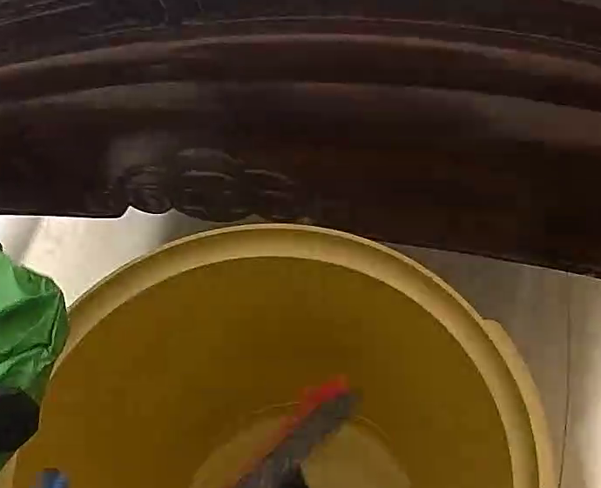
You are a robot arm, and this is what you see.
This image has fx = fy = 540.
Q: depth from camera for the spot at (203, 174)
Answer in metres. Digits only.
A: 0.276
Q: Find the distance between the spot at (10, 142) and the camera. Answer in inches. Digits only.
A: 11.2
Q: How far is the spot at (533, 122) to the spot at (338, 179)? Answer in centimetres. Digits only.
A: 10.0
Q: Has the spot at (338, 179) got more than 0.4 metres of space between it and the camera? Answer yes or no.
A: no
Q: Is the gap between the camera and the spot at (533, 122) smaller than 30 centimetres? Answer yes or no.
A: yes
